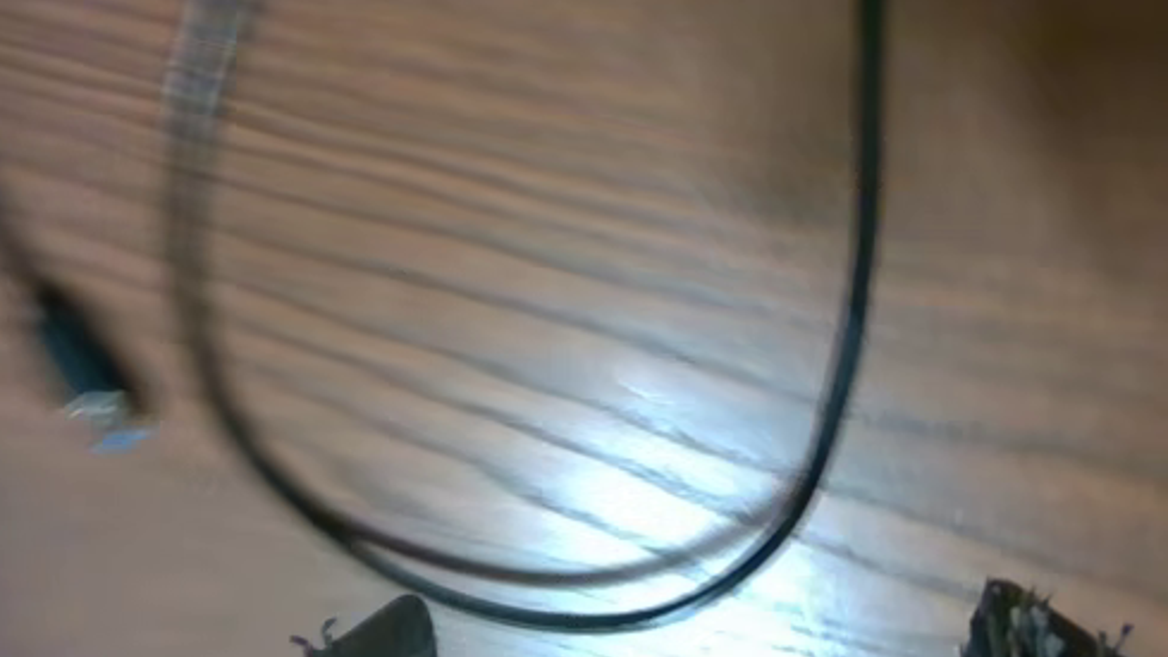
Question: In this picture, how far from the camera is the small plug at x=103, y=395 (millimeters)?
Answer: 206 mm

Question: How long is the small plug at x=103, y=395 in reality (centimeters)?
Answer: 4.3 cm

